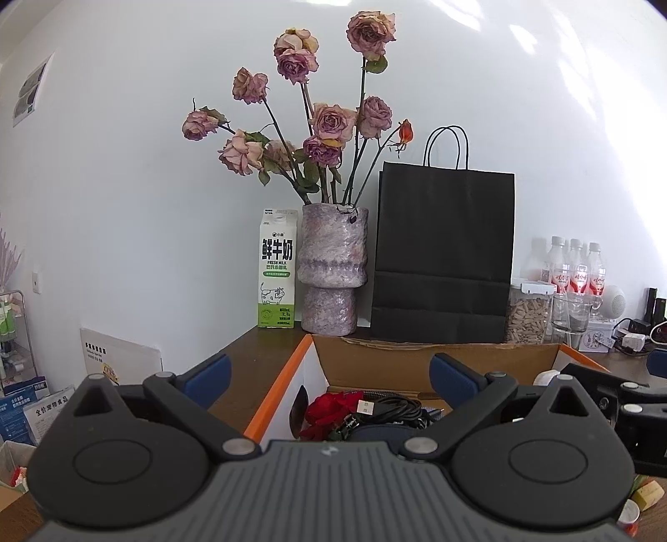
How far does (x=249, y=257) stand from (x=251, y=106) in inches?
14.36

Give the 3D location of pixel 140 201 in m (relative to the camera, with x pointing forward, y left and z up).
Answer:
(0.728, 0.529, 0.213)

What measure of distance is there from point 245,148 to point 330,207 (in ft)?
0.581

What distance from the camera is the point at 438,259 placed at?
20.66 inches

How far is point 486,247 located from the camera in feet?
1.645

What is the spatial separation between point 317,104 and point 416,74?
32.6 centimetres

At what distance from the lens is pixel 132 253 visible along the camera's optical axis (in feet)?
2.469

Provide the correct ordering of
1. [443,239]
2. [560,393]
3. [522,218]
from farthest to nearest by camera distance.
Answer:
1. [522,218]
2. [443,239]
3. [560,393]

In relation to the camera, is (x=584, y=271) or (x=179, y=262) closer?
(x=584, y=271)

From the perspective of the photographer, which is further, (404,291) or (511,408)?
(404,291)

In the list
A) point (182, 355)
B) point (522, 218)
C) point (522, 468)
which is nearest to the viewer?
point (522, 468)

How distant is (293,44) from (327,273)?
0.405 metres

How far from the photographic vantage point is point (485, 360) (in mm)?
328

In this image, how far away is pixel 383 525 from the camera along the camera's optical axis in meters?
0.037

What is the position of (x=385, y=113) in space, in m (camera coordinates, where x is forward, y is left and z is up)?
(0.451, -0.089, 0.270)

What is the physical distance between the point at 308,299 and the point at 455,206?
0.322 meters

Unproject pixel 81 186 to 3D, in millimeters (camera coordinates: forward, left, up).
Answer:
(763, 838, 312)

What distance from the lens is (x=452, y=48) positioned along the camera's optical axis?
54.9 cm

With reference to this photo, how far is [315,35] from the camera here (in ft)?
1.955

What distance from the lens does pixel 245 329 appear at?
2.353ft

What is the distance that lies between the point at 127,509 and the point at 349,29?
49.0 cm

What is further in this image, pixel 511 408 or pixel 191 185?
pixel 191 185

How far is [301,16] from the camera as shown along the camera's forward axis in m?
0.591
